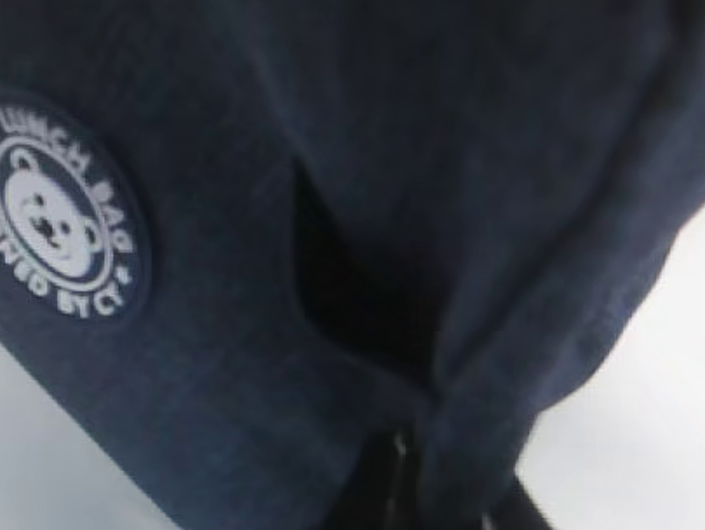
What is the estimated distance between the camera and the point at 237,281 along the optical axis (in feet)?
0.377

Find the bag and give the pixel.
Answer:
(383, 95)

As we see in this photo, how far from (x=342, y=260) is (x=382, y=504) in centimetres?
3.0

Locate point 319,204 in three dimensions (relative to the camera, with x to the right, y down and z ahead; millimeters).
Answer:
(-4, -7, 103)

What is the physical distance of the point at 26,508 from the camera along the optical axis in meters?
0.185

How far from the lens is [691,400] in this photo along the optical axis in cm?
21.4

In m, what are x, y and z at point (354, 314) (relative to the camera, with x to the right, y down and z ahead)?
(0.000, 0.006, 0.107)

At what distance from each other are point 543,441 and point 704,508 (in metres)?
0.045

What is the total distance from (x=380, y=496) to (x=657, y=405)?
13.9 centimetres

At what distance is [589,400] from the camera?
0.209 m

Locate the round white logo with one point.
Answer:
(56, 206)

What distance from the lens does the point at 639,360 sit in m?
0.214

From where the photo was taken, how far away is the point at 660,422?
0.693ft

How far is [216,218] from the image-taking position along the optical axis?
112 mm

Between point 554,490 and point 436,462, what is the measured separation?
0.115 meters

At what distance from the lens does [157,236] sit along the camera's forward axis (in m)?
0.117
